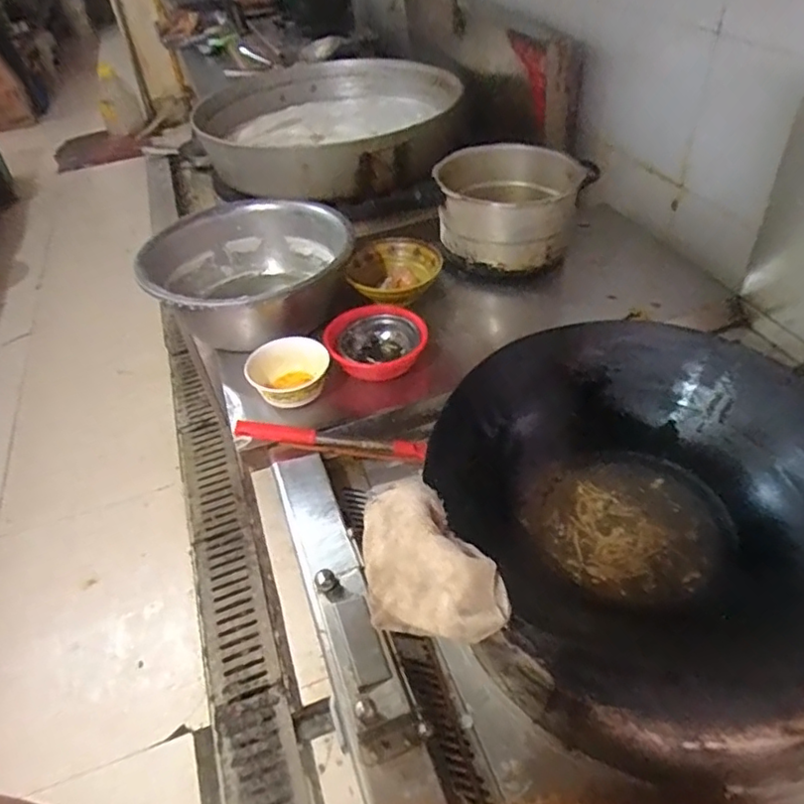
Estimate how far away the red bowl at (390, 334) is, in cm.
109.1
